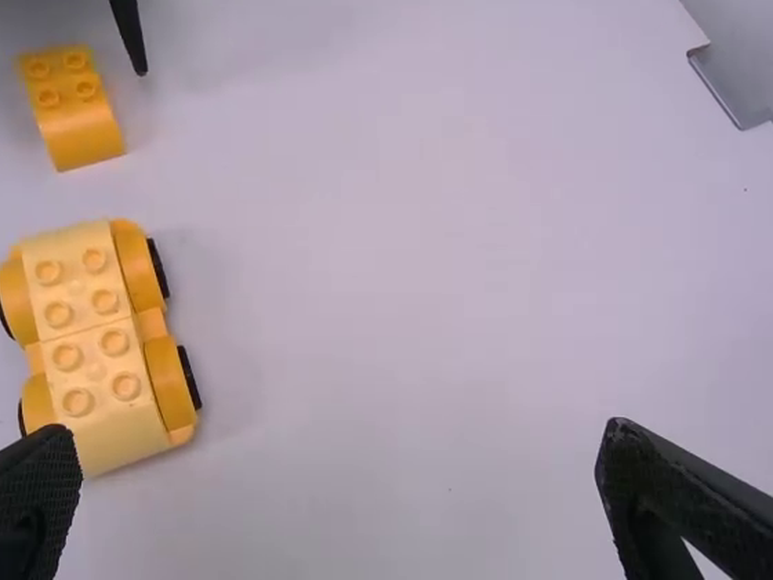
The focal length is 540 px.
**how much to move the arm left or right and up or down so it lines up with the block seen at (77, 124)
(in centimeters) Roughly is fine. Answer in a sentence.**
That's 11 cm left and 2 cm up.

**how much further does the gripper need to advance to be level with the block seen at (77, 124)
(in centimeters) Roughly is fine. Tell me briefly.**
17 cm from the fingertips.

